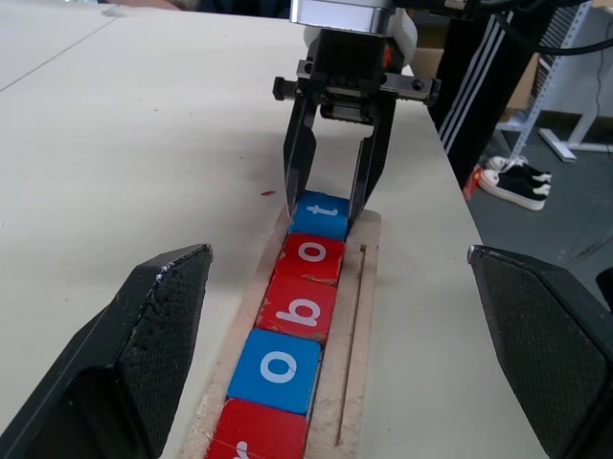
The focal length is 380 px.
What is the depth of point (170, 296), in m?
0.075
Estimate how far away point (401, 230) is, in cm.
23.4
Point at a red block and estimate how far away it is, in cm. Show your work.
Location: (252, 430)
Opposite edges: (215, 428), (306, 428)
Span in the image = 306 - 215 = 91 px
Actual span: about 3.2 cm
Distance from the camera = focal length * actual span / span in the image = 380 * 3.2 / 91 = 13.4 cm
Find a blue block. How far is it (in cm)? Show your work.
Location: (275, 372)
Opposite edges: (238, 361), (314, 379)
Span in the image = sqrt((314 - 238)^2 + (379 - 361)^2) = 78 px
Actual span: about 3.1 cm
Distance from the camera = focal length * actual span / span in the image = 380 * 3.1 / 78 = 15.1 cm
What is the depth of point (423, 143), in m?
0.323
